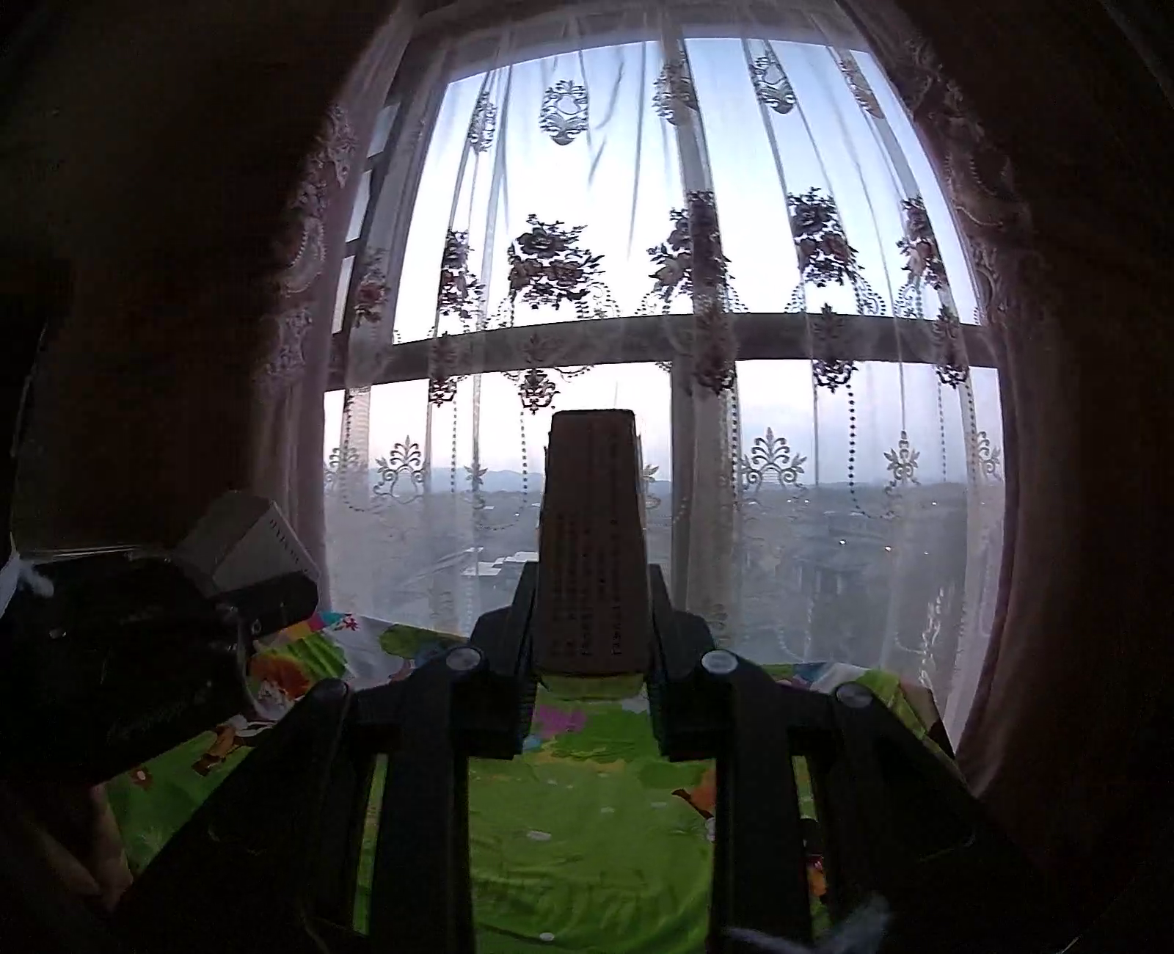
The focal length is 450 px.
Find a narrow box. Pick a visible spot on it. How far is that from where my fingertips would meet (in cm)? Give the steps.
Where the fingertips would meet: pixel (594, 584), depth ≈ 12.9 cm
Narrow box: pixel (593, 544), depth ≈ 9.8 cm
Ahead = object depth - fingertip depth = 9.8 - 12.9 = -3.1 cm
Right of the fingertips ≈ -0.1 cm
Down from the fingertips ≈ -1.8 cm
Straight-line distance = √(ahead² + right² + down²) = √((-3.1)² + (-0.1)² + (-1.8)²) = 3.6 cm
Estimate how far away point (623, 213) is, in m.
0.70
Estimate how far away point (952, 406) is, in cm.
54.8
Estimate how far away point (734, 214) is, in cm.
65.9
